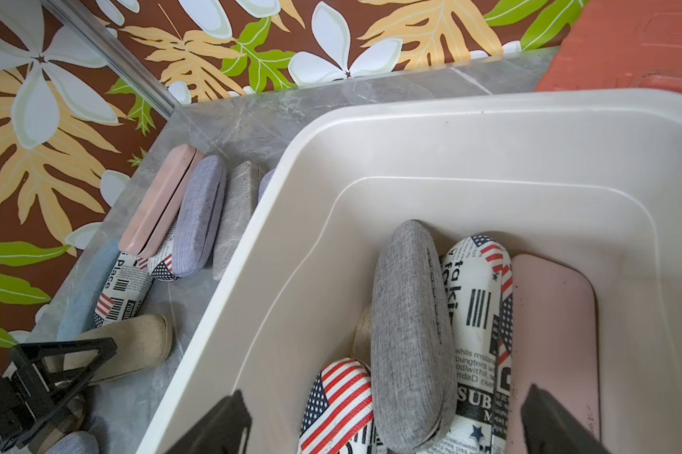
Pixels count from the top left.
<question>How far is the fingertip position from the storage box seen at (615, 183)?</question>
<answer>171 mm</answer>
